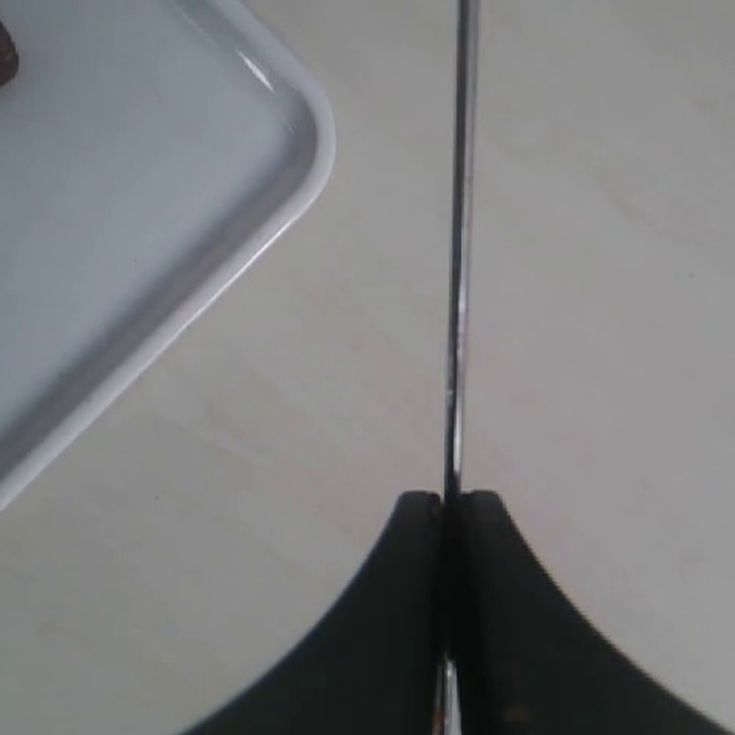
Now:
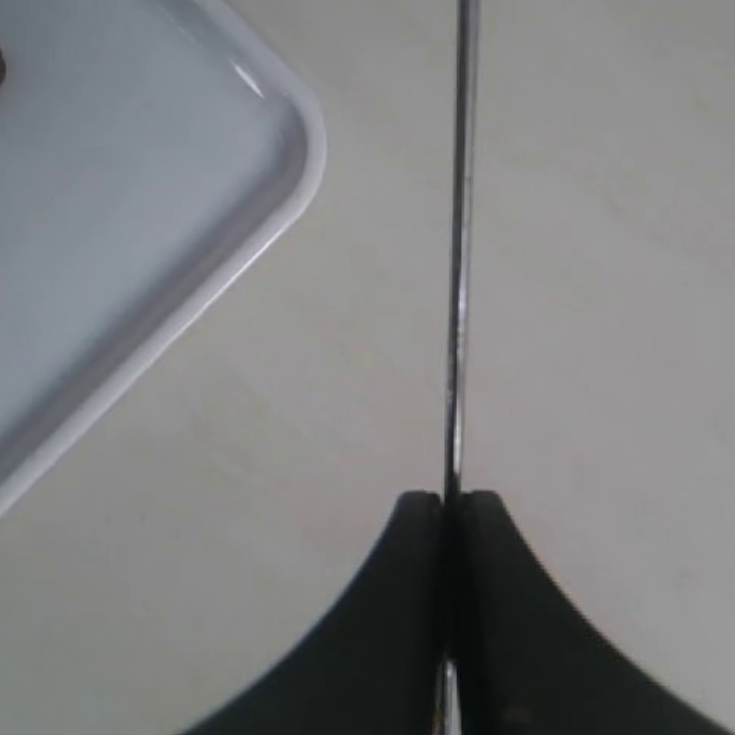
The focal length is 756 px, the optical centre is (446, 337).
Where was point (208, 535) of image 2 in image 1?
[216, 521]
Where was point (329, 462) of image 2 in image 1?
[336, 450]
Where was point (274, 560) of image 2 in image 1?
[281, 546]
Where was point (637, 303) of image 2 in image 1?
[638, 296]
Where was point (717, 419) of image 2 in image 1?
[716, 409]
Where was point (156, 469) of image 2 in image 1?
[165, 456]
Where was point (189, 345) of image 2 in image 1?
[199, 334]
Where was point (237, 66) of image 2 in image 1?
[247, 59]
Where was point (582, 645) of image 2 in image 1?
on the gripper
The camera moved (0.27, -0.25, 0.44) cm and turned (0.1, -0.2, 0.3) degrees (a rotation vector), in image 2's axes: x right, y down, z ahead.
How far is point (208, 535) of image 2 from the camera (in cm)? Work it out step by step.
Same point in image 1: (216, 521)
Lens distortion: small
Without the rotation = (216, 521) rotated by (-0.1, 0.2, -0.3) degrees = (220, 523)
Shift in x = 220 − 208 = 12 px
Pixels from centre = 220 − 446 = -226 px
Depth = (focal length × move right − pixels from centre × move ahead) / shift = (756 × 0.27 − (-226) × 0.44) / 12 = (204.12 − (-99.44)) / 12 = 303.56 / 12 = 25.3 cm
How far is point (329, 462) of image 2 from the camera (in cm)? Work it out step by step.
Same point in image 1: (336, 450)
Lens distortion: small
Without the rotation = (336, 450) rotated by (-0.1, 0.2, -0.3) degrees = (339, 452)
Shift in x = 339 − 329 = 10 px
Pixels from centre = 339 − 446 = -107 px
Depth = (focal length × move right − pixels from centre × move ahead) / shift = (756 × 0.27 − (-107) × 0.44) / 10 = (204.12 − (-47.08)) / 10 = 251.2 / 10 = 25.1 cm
